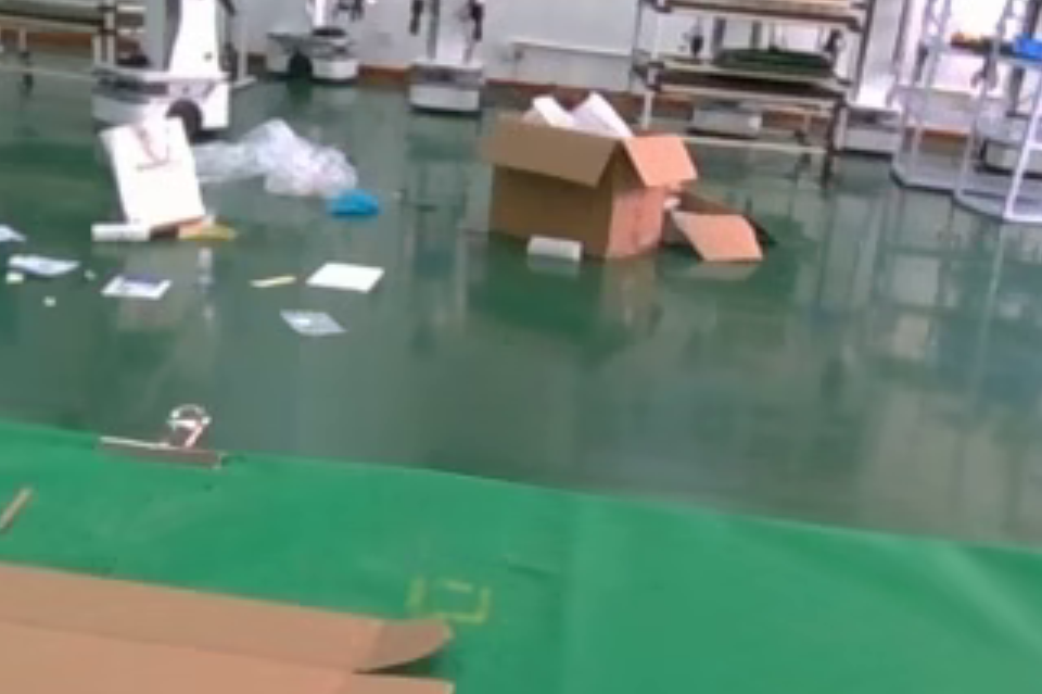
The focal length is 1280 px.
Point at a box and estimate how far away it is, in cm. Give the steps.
Pixel: (591, 190)
Endpoints: (492, 181), (667, 200)
Apparent size = √((667 - 492)² + (200 - 181)²) = 176 px
Real size ≈ 56.7 cm
Distance from the camera = focal length · real size / apparent size = 1280 · 56.7 / 176 = 412.4 cm
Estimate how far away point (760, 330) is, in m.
3.704
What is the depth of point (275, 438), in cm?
272.3
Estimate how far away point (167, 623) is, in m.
0.576
